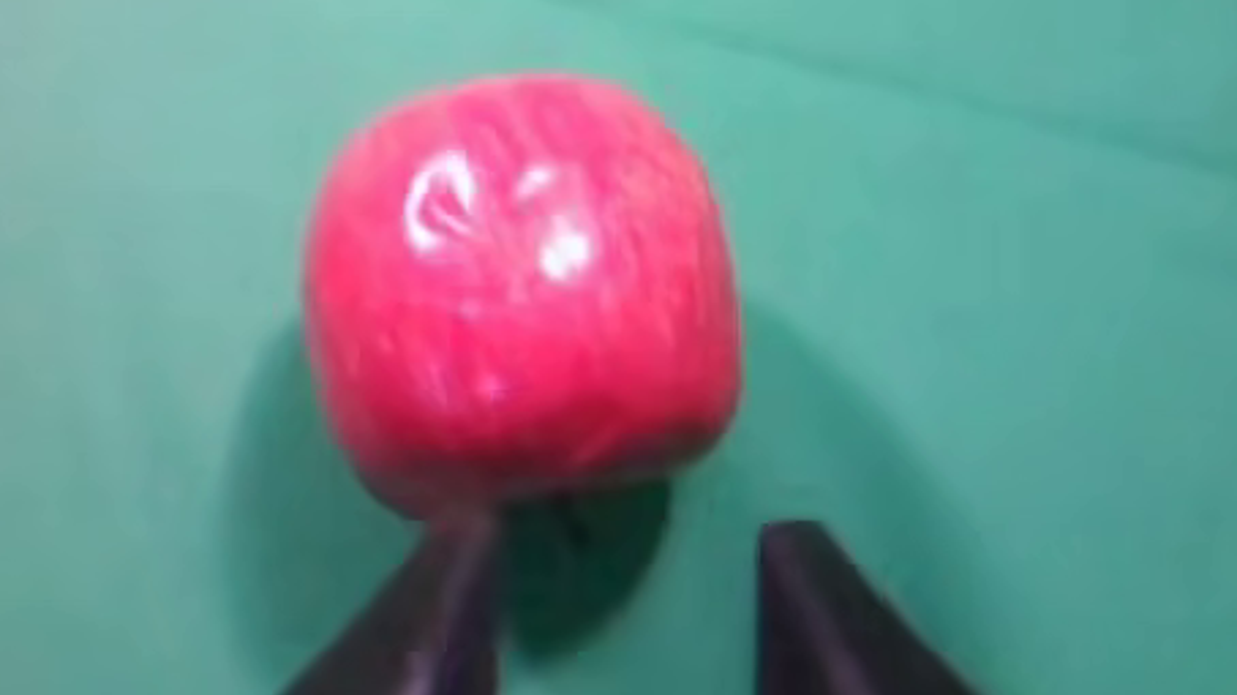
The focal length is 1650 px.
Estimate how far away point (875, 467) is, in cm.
29.8
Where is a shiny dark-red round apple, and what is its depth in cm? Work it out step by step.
Position in the image: (527, 320)
Opposite edges: (307, 322), (729, 253)
Apparent span = √((729 − 307)² + (322 − 253)²) = 428 px
Real span ≈ 6.2 cm
Depth = focal length × real span ÷ apparent span = 1650 × 6.2 ÷ 428 = 23.9 cm
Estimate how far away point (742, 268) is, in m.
0.307
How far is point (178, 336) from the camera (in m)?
0.295
